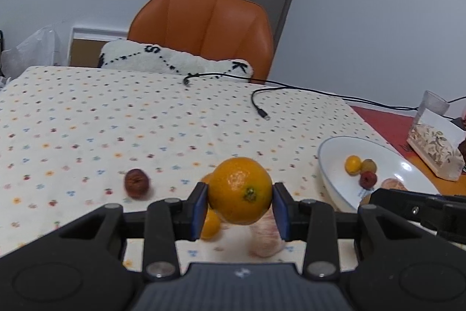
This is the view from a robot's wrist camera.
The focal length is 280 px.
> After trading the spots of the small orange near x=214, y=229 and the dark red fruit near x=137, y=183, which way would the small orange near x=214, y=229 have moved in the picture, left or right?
Left.
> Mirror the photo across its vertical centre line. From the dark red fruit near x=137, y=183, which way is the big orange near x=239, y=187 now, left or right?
Left.
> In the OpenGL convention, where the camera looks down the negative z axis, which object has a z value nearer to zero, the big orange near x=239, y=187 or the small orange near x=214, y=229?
The big orange.
